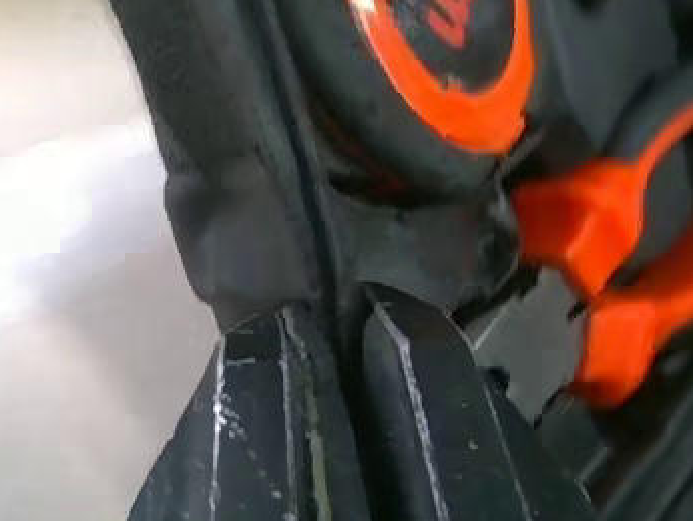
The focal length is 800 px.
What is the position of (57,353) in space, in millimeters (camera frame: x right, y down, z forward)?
(-62, 20, 164)

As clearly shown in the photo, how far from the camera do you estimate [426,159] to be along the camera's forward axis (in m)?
0.105

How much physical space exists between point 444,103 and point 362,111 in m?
0.016

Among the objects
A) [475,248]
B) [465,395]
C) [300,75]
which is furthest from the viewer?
[475,248]

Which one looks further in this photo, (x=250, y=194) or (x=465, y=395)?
(x=250, y=194)

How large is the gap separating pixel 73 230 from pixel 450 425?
144 mm

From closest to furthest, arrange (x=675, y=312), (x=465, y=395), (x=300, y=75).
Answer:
(x=465, y=395)
(x=300, y=75)
(x=675, y=312)

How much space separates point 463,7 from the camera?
0.112 metres

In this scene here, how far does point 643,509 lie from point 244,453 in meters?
0.099

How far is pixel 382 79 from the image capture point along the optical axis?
0.325 ft

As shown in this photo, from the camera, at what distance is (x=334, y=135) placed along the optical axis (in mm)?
98

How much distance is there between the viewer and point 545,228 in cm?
13.5

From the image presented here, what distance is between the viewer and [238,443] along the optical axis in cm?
6.4

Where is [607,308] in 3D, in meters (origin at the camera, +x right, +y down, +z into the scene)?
(0.044, 0.008, 0.139)

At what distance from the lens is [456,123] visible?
0.110 meters

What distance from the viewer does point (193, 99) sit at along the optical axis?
3.62 inches

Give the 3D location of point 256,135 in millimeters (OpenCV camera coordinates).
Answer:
(-11, -14, 92)

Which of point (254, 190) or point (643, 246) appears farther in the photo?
point (643, 246)

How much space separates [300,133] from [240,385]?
3.4 cm

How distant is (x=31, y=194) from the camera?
0.195 m

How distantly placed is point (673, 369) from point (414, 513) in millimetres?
106

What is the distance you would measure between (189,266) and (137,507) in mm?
47
